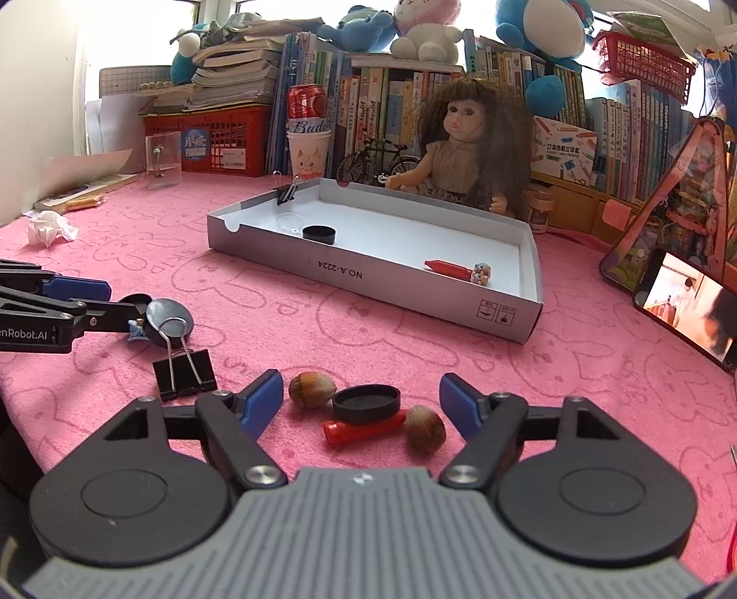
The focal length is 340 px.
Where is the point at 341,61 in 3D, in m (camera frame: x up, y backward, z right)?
(0.440, -0.541, -0.045)

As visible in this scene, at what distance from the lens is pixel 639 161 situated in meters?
0.434

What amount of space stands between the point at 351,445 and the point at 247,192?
1.589ft

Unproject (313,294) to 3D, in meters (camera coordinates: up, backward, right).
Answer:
(0.000, -0.264, -0.039)

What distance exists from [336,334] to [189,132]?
27.44 inches

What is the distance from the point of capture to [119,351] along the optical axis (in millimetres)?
180

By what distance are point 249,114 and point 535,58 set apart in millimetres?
559

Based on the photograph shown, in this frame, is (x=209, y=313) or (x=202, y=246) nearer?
(x=209, y=313)

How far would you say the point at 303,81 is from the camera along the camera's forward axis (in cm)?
55.7

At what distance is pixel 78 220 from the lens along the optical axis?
0.383 m

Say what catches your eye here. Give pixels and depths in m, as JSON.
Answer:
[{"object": "black lid", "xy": [366, 404], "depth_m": 0.154}, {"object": "grey shallow box", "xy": [369, 277], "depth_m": 0.259}, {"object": "red tube", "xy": [364, 429], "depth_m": 0.152}]

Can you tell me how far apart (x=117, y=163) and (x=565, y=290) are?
0.831 metres

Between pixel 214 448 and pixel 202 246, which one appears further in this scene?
pixel 202 246

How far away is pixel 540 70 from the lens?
1.518 feet

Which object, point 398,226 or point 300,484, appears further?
point 398,226

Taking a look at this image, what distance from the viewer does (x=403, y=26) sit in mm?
552

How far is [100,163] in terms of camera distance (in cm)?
51.3

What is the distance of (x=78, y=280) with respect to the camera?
0.186 metres
